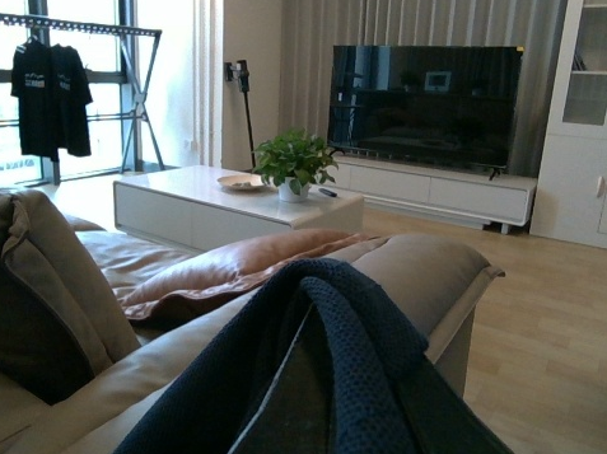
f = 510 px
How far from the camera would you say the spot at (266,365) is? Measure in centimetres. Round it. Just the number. 11
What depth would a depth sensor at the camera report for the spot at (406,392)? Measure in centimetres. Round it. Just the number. 7
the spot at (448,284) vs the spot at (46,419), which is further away spot at (448,284)
